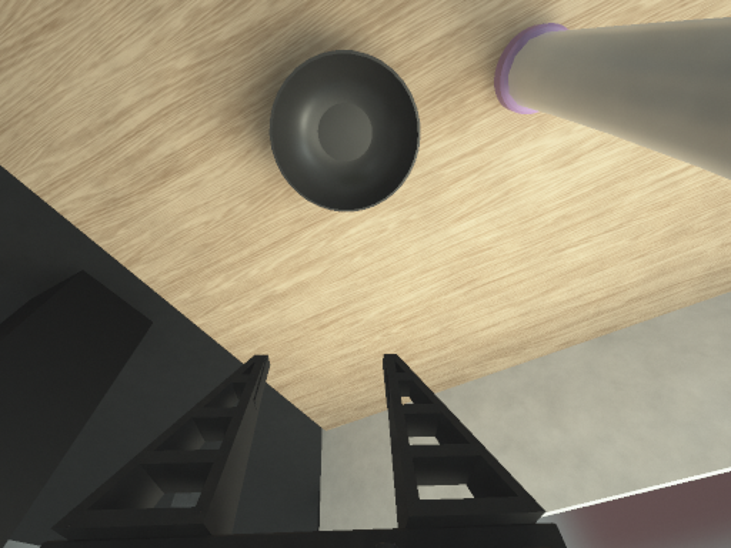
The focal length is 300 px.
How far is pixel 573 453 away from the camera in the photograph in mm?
567

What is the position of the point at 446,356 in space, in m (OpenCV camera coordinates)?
(0.182, 0.186, 0.687)

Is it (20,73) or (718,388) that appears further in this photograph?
(718,388)

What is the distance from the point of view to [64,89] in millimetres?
344

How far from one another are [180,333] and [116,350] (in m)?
0.285

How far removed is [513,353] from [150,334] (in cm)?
161.4

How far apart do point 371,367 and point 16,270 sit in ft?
5.070

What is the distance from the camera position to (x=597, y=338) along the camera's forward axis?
693mm

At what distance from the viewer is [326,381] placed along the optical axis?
704mm

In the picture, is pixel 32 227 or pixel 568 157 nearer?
pixel 568 157

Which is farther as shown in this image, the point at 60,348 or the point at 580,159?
the point at 60,348

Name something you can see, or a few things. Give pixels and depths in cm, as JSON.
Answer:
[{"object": "bowl", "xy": [344, 130], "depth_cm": 39.1}]

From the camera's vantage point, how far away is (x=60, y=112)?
1.168 ft

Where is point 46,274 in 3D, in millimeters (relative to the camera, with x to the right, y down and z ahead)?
(-1317, 3, 1254)

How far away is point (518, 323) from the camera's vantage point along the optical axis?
0.643 m

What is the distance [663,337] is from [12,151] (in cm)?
112.9

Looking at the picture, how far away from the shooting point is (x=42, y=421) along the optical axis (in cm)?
95.3

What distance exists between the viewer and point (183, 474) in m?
0.082
